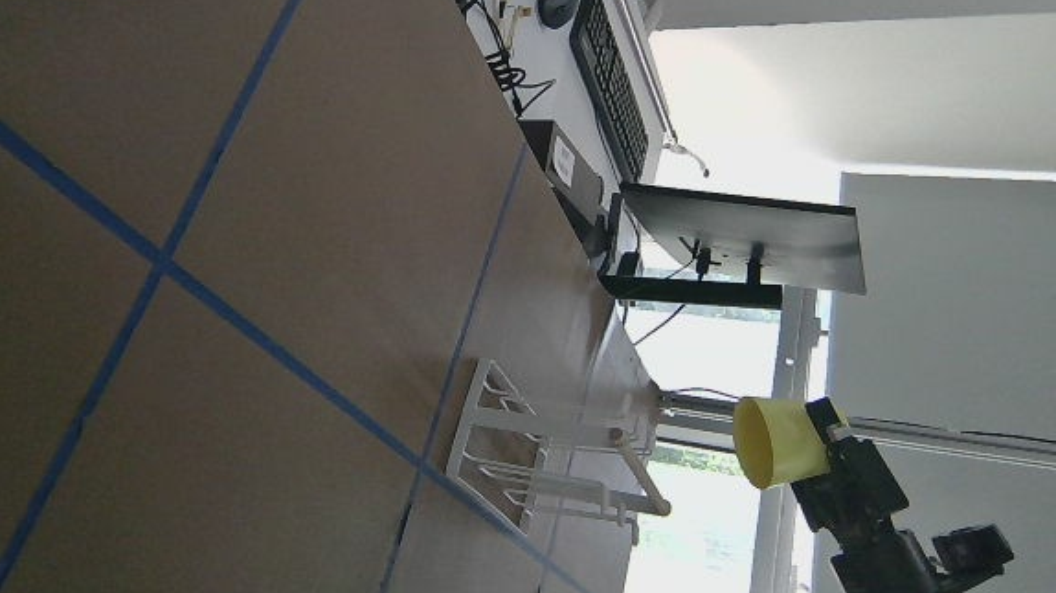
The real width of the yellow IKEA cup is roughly 0.078 m.
